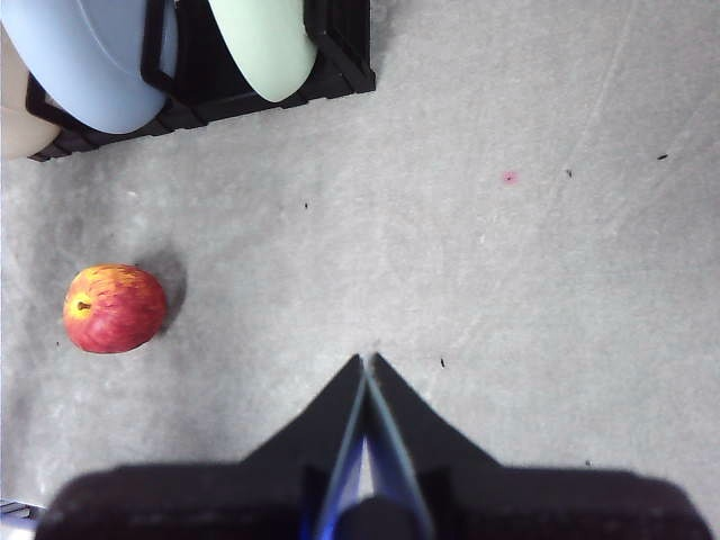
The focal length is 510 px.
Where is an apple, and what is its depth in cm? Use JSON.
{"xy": [116, 306], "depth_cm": 39.8}
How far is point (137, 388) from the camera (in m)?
0.453
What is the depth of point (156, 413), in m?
0.440
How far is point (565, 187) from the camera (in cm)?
32.6
